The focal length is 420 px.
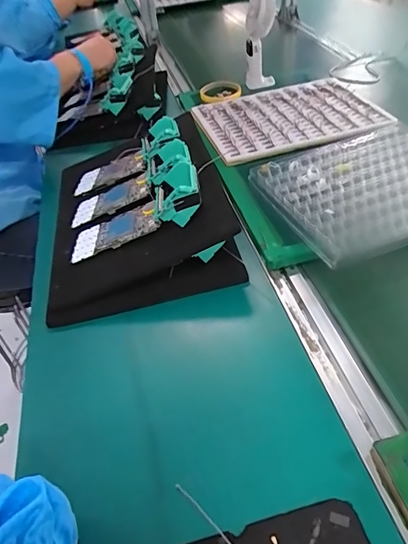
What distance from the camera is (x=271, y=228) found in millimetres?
575

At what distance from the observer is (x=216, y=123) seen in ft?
2.853

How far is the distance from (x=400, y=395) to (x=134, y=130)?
0.773 metres

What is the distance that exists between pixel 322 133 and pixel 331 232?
0.294 m

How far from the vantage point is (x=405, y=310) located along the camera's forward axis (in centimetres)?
49.2

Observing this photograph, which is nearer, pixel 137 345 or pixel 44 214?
pixel 137 345

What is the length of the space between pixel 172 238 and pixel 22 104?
0.551 metres

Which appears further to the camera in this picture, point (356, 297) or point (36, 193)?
point (36, 193)

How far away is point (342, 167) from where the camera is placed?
2.110 feet

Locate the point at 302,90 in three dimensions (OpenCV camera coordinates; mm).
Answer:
(216, -400, 923)

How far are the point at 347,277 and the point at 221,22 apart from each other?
7.212 feet

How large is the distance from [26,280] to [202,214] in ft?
1.910

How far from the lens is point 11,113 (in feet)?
2.758

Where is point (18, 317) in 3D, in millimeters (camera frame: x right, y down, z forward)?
(-457, 112, 1036)

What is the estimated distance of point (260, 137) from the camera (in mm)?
775

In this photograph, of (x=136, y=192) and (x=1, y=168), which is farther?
(x=1, y=168)

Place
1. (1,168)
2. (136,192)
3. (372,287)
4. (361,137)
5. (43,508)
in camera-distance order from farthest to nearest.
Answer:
(1,168), (361,137), (136,192), (372,287), (43,508)

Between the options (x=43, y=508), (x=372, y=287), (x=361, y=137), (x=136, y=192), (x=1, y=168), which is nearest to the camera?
(x=43, y=508)

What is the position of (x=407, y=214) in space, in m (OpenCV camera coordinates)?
(0.267, -0.076, 0.552)

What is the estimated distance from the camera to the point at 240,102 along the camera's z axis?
920 mm

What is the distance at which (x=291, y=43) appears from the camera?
1.623 metres

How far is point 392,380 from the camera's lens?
18.82 inches

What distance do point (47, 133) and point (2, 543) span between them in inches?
28.55
